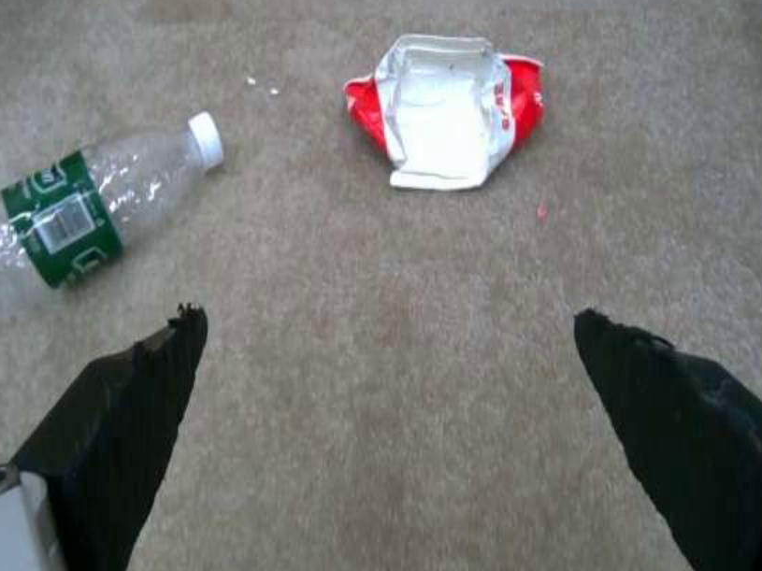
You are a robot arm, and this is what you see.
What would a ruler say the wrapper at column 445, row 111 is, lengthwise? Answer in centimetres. 14.9 cm.
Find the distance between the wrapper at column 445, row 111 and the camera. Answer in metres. 0.347 m.
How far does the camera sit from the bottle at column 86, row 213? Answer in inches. 12.6 in.
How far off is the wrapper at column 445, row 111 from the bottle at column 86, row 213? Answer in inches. 10.5 in.
